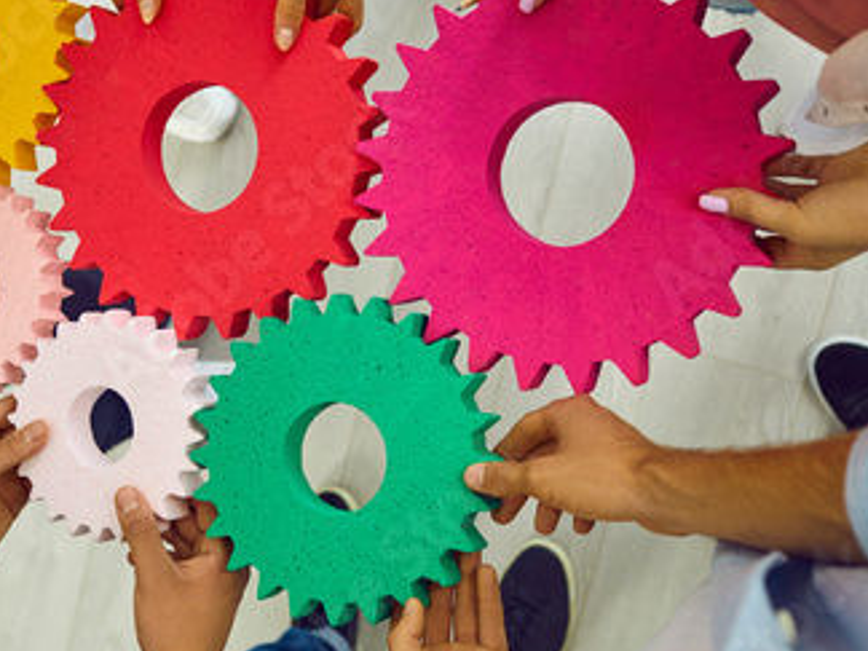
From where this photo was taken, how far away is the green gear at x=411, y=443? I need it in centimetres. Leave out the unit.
83.9
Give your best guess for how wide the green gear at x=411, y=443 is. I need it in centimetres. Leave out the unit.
22.2
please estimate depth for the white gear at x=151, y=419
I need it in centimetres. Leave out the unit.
89.6
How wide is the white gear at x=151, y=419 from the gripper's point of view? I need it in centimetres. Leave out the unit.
16.8
